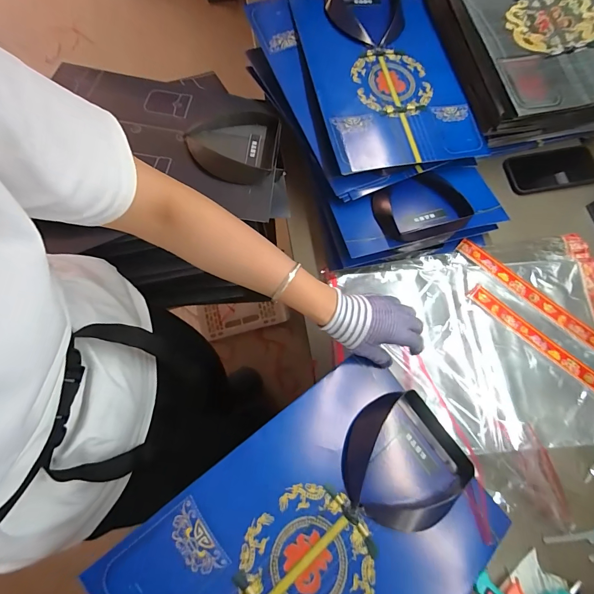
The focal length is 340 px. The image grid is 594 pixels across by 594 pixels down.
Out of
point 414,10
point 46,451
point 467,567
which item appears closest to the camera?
point 46,451

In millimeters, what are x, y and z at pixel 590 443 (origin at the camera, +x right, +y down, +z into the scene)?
(459, 229, 530)

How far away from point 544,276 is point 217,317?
44.02 inches

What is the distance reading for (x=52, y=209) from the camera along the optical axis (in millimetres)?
252

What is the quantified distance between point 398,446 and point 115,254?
0.496m

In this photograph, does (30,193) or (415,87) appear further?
(415,87)

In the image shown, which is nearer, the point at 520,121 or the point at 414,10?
the point at 520,121

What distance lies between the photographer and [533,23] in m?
0.585

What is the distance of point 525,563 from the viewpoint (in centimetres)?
48.6

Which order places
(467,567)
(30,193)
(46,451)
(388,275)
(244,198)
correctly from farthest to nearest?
(388,275) > (244,198) > (467,567) > (46,451) > (30,193)

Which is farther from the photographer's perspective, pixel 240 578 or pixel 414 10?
pixel 414 10

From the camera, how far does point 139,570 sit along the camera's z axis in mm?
325

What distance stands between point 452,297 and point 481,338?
82 mm

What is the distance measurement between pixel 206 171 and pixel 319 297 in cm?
28.8

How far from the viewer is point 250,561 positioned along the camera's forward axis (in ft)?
1.171

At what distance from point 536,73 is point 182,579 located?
84.9 cm

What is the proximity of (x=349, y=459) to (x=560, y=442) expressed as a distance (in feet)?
1.189

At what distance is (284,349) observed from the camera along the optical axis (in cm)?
132.8

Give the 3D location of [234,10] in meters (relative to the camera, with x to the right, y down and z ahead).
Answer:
(-0.374, -1.727, 2.035)

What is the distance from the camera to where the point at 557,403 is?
21.26 inches

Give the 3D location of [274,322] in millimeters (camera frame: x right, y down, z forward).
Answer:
(-89, 101, 1392)

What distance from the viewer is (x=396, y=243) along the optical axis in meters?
0.553

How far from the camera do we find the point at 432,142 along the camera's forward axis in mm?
590
